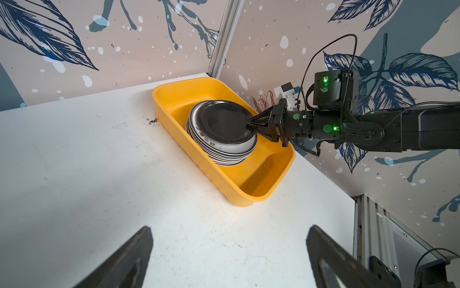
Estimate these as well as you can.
> How much reach is still needed along the approach axis to get level with the yellow-orange plastic bin near 246,182? Report lengths in centimetres. A rough figure will do.
approx. 26 centimeters
> Would the gripper have to move left or right to meet the black plate near 222,117?
left
> Is the gripper currently to the right of the yellow-orange plastic bin near 246,182, so that it must move left? Return a boolean.
false
